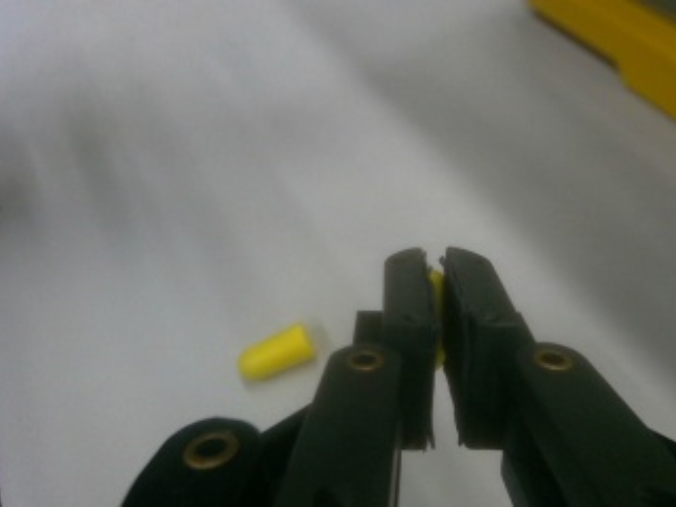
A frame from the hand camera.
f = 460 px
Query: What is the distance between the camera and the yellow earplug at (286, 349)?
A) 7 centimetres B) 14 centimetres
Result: B) 14 centimetres
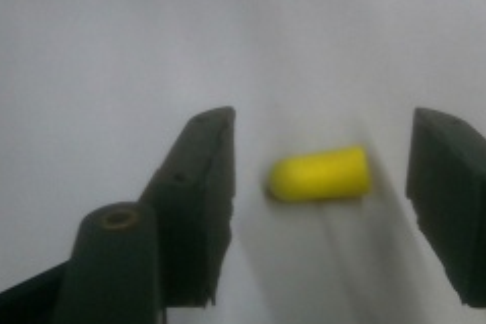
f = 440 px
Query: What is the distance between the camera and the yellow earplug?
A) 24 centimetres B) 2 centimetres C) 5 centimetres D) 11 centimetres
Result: D) 11 centimetres
